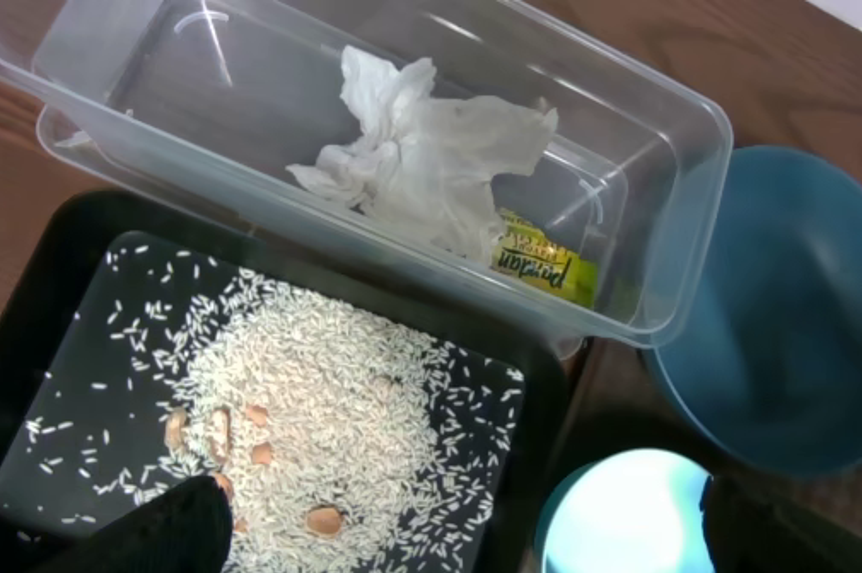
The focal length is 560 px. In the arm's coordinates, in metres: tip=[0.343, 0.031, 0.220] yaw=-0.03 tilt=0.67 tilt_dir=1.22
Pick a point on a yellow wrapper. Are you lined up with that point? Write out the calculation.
Yellow wrapper: at (543, 265)
Where the gripper would land if lowered straight down: (359, 436)
Offset right in the picture ≈ 0.104 m
Offset up in the picture ≈ 0.101 m
Picture right, in the arm's axes = (cos(yaw), sin(yaw)) = (cos(-0.03), sin(-0.03)) = (1.000, -0.030)
Picture up, in the arm's axes = (-sin(yaw), cos(yaw)) = (0.030, 1.000)
Move = offset right · picture right + offset up · picture up = 0.104 · (1.000, -0.030) + 0.101 · (0.030, 1.000) = (0.107, 0.098) m
Goal = tip + move = (0.343, 0.031) + (0.107, 0.098) = (0.450, 0.129) m
Distance to move = √(0.107² + 0.098²) = 0.145 m
Lined up (within 0.02 m)? 0.145 ≥ 0.02, so no
